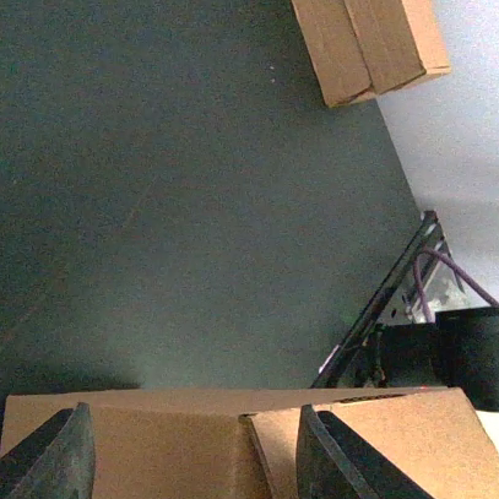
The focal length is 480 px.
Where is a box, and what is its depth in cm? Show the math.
Pixel: (369, 28)
Edges: (305, 41), (429, 2)
Apparent size = sqrt((429 - 305)^2 + (41 - 2)^2) = 130 px
Actual size ≈ 13.7 cm
Depth = focal length * actual size / apparent size = 480 * 13.7 / 130 = 50.6 cm
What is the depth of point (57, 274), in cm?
27.3
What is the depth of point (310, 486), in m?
0.086
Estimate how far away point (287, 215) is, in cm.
44.1
